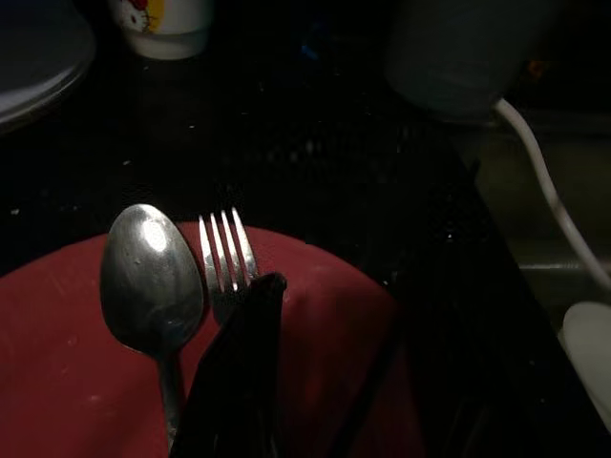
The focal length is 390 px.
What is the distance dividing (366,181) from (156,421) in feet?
0.55

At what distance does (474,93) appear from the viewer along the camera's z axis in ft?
0.99

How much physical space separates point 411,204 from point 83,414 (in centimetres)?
18.7

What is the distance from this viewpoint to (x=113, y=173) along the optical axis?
0.699 ft

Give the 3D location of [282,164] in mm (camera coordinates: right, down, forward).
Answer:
(-16, -39, 237)

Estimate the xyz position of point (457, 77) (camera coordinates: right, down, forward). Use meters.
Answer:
(0.113, -0.114, 0.293)

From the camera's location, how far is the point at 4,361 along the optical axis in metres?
0.14

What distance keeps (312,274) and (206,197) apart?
7.3 cm

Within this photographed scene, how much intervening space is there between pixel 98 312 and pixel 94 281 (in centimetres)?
1.4

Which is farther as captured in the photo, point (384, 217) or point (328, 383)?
point (384, 217)

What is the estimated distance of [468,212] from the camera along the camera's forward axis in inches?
9.13

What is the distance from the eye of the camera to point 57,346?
144 millimetres

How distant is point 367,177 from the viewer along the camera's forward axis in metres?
0.24

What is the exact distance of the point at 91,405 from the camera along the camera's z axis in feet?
0.44

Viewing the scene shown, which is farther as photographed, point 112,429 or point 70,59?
point 70,59

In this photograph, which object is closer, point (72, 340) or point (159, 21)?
point (72, 340)

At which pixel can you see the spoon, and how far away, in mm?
[154,286], 154 mm

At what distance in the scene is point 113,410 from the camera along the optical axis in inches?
5.28
